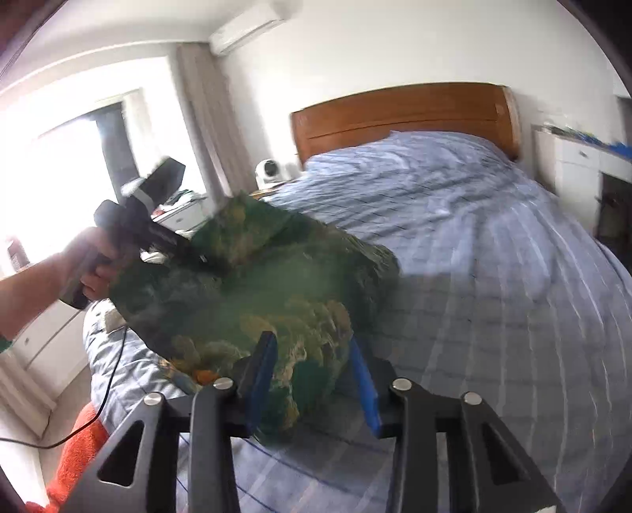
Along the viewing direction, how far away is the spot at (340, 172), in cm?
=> About 138.8 cm
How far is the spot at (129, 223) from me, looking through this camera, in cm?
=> About 19.6 cm
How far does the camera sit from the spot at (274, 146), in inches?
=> About 83.3 in
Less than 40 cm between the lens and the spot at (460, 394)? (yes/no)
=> Yes
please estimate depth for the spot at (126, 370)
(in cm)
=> About 36.2 cm
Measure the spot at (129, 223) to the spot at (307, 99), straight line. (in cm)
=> About 206.9 cm
